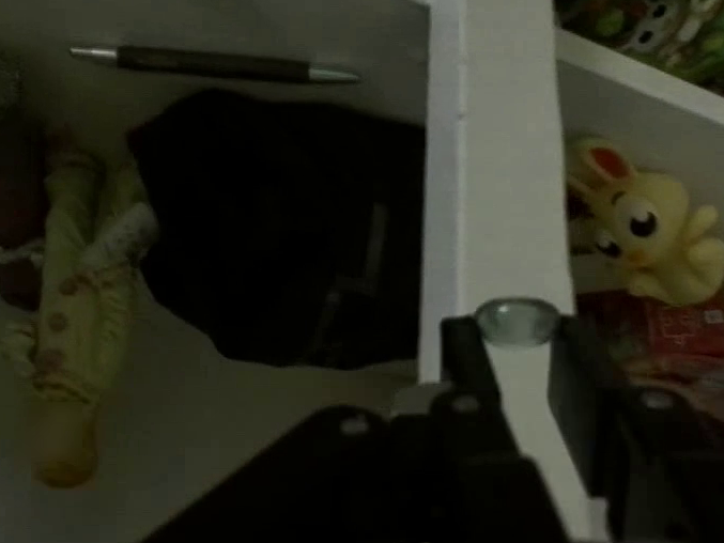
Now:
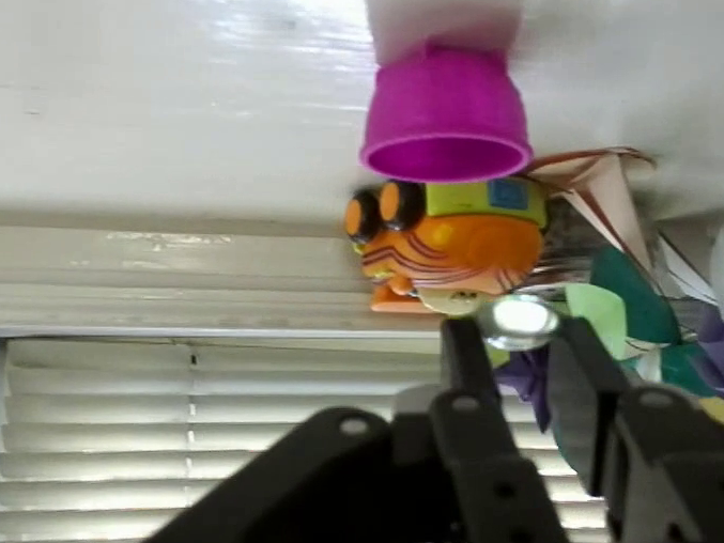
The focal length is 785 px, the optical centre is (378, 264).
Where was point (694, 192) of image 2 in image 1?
out of view
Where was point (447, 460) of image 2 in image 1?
on the gripper
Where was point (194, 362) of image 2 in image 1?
out of view
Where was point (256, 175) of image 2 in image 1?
out of view
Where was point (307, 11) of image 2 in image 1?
out of view
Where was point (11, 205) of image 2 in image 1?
out of view
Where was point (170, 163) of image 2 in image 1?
out of view
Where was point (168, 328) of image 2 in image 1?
out of view
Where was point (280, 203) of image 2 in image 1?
out of view
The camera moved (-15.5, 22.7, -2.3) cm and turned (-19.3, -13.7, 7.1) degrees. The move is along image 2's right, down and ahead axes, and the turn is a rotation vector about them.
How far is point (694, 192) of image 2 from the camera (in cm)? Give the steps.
Match in image 1: out of view, so can't triangulate
Depth ≈ 44.7 cm
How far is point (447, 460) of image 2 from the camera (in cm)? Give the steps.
Match in image 1: it moves with the camera, so can't triangulate
Depth ≈ 11.0 cm
